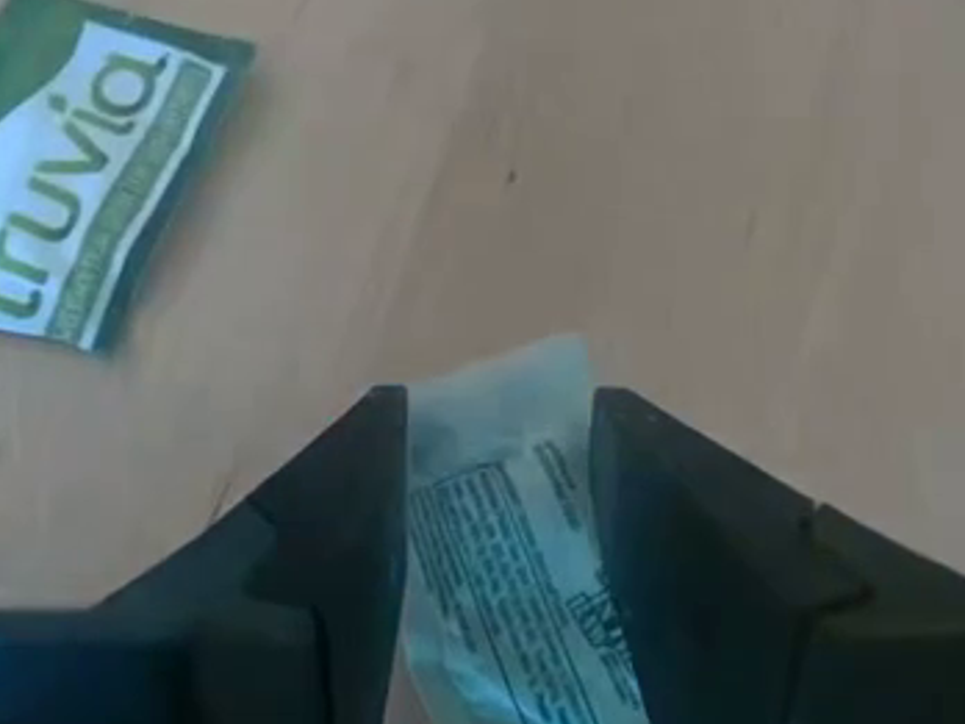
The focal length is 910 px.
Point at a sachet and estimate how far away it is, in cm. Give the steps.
Pixel: (500, 533)
Endpoints: (406, 609), (599, 573)
Apparent size = √((599 - 406)² + (609 - 573)²) = 196 px
Actual size ≈ 2.2 cm
Distance from the camera = focal length × actual size / apparent size = 910 × 2.2 / 196 = 10.2 cm
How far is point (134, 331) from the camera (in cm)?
11.6
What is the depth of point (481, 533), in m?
0.10
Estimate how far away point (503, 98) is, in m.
0.13
